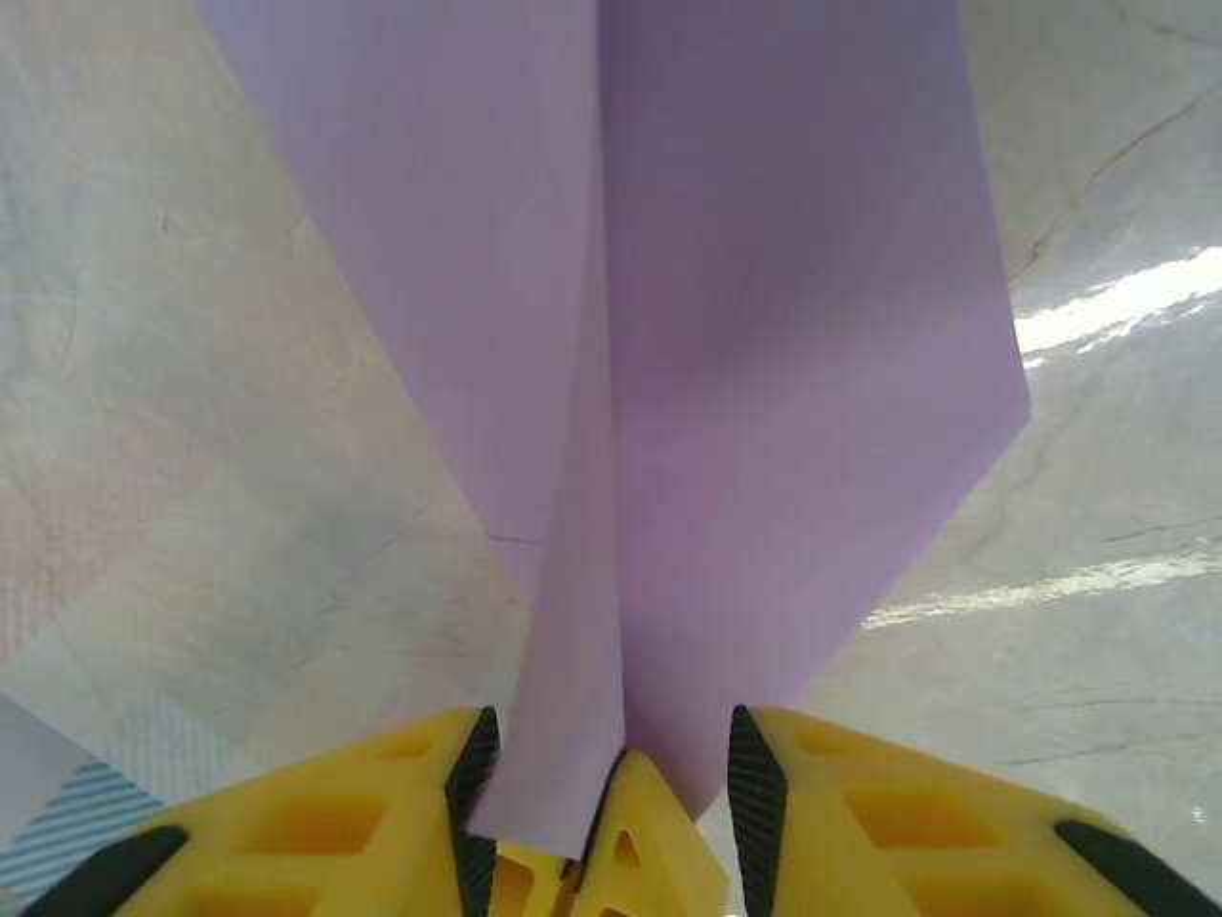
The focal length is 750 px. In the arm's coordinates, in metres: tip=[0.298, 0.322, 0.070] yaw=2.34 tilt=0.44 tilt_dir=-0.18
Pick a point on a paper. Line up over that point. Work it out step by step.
Paper: pixel (715, 438)
Going straight down, the gripper lands at: (725, 461)
Offset right in the picture ≈ -0.001 m
Offset up in the picture ≈ 0.004 m
Picture right, in the arm's axes = (cos(yaw), sin(yaw)) = (cos(2.34), sin(2.34)) = (-0.696, 0.718)
Picture up, in the arm's axes = (-sin(yaw), cos(yaw)) = (-0.718, -0.696)
Move = offset right · picture right + offset up · picture up = -0.001 · (-0.696, 0.718) + 0.004 · (-0.718, -0.696) = (-0.002, -0.004) m
Goal = tip + move = (0.298, 0.322) + (-0.002, -0.004) = (0.296, 0.318) m
Distance to move = √((-0.002)² + (-0.004)²) = 0.004 m
Already lined up (within 0.02 m)? 0.004 < 0.02, so yes
